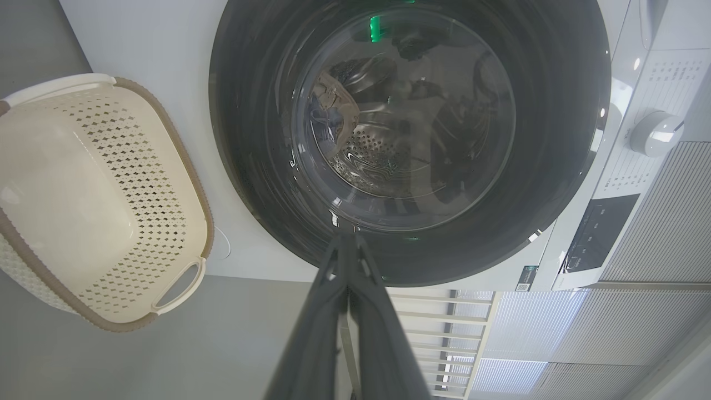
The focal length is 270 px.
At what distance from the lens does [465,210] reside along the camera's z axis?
38.8 cm

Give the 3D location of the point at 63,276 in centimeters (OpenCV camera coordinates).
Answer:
(-39.8, 11.3, 34.6)

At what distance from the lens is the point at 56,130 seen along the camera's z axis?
1.130 feet

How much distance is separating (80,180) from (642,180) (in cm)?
79.4

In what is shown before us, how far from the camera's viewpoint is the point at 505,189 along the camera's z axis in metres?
0.355

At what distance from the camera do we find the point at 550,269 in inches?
17.34

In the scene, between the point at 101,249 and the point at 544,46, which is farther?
the point at 101,249

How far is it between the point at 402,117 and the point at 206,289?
582 mm

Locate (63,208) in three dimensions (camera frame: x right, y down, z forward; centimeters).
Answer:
(-41.0, 2.1, 35.8)

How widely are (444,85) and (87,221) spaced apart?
0.550 m

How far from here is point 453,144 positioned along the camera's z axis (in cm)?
37.8

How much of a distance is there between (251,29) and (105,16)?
0.232 metres

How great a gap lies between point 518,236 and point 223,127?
1.368 feet

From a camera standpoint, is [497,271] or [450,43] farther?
[497,271]

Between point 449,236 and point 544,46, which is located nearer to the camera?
point 544,46

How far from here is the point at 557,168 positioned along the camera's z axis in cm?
31.2

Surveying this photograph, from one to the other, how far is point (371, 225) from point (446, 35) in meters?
0.275

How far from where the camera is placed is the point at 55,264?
34.0 centimetres

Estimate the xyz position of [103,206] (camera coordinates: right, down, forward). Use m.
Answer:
(-0.399, 0.022, 0.411)

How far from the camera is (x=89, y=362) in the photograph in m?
0.370

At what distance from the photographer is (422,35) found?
0.315 metres
